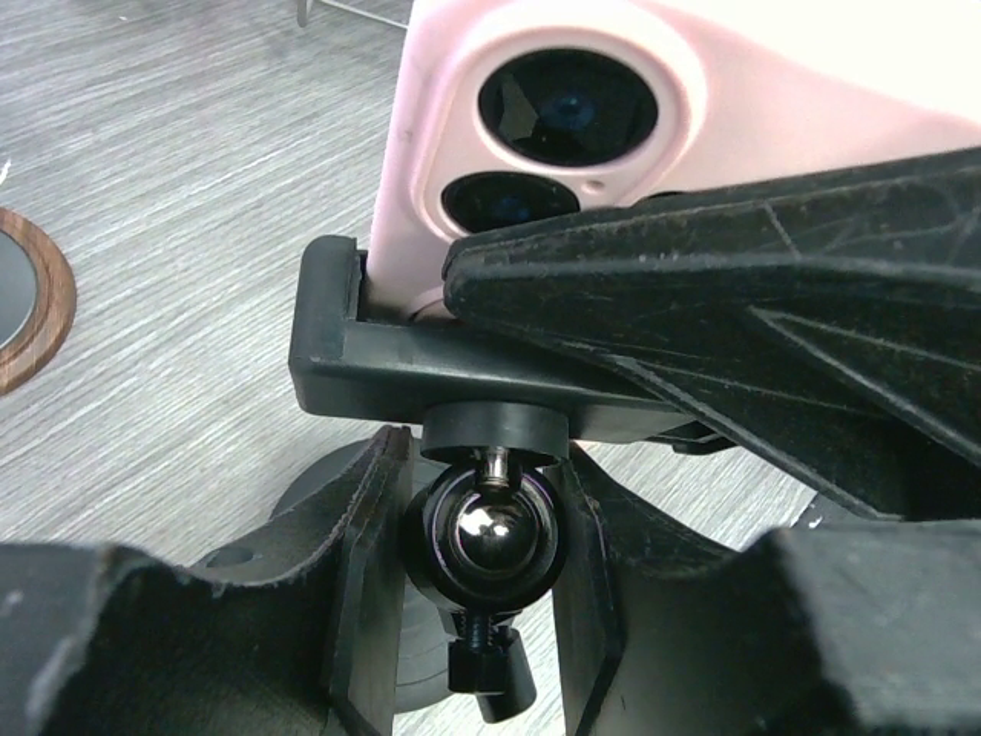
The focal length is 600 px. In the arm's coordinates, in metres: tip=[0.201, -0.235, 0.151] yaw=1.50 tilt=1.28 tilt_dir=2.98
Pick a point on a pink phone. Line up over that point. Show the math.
Pink phone: at (543, 108)
Where the gripper would land: (478, 445)
Gap right in the picture ≈ -0.023 m (as if seen from straight overhead; perspective puts the point's pixel right of the landing spot)
Gap up in the picture ≈ 0.005 m
Picture right, in the arm's axes = (cos(yaw), sin(yaw)) = (cos(1.50), sin(1.50)) = (0.071, 0.997)
Picture up, in the arm's axes = (-sin(yaw), cos(yaw)) = (-0.997, 0.071)
Move = gap right × picture right + gap up × picture up = -0.023 × (0.071, 0.997) + 0.005 × (-0.997, 0.071) = (-0.007, -0.023) m
New position = tip + move = (0.201, -0.235) + (-0.007, -0.023) = (0.194, -0.258) m
Length of the move = √((-0.007)² + (-0.023)²) = 0.024 m
Lined up already (within 0.02 m)? 0.024 ≥ 0.02, so no
